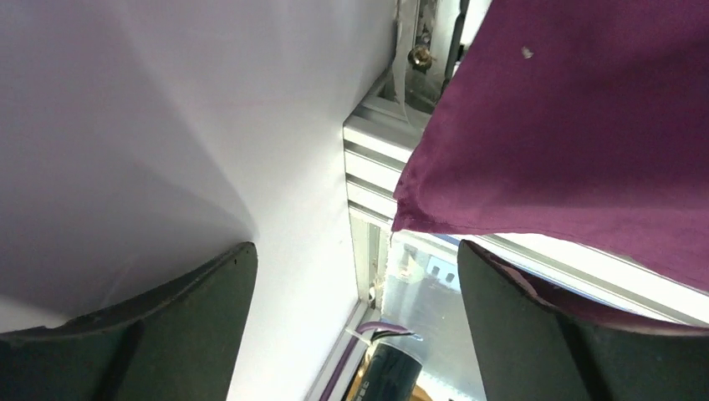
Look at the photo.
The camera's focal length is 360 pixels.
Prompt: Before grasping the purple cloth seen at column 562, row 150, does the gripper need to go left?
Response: No

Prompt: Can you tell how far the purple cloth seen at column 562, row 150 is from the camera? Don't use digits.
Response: Thirteen centimetres

